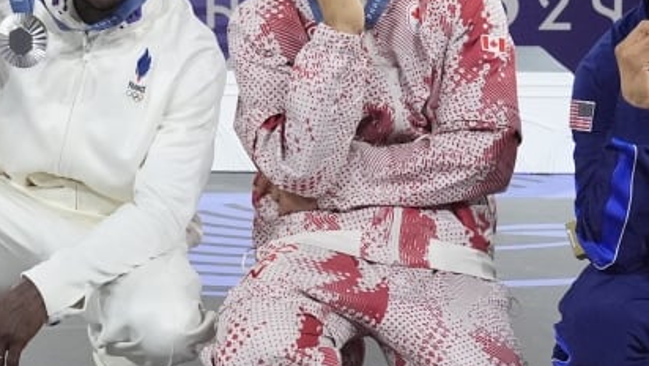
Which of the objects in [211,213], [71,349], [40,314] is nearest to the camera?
[40,314]

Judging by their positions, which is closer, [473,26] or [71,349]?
[473,26]

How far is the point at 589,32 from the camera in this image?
24.0ft

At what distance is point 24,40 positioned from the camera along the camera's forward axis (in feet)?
8.39

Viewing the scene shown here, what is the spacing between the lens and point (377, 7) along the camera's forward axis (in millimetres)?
2627

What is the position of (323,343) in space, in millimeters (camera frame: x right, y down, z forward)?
(-1, 255, 2479)

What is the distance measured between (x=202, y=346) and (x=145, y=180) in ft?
0.97

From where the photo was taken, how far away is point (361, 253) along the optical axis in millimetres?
2579

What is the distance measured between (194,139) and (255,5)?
0.26 m

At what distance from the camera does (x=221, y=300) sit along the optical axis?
365 centimetres

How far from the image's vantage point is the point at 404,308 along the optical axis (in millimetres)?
2494

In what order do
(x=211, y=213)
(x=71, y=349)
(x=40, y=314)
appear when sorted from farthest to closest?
(x=211, y=213), (x=71, y=349), (x=40, y=314)

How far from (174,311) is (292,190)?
0.29 metres

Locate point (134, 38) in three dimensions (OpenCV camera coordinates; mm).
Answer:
(-326, -248, 2675)

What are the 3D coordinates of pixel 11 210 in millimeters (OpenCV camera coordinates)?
(-517, 45, 2604)

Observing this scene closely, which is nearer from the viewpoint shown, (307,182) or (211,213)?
(307,182)

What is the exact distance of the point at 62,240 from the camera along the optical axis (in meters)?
2.62

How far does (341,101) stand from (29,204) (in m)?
0.57

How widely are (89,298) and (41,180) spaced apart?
29 cm

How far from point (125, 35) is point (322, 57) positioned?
40 cm

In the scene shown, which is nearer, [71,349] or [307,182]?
[307,182]

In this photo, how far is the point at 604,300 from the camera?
2444mm

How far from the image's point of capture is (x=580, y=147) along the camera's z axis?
2.51 metres
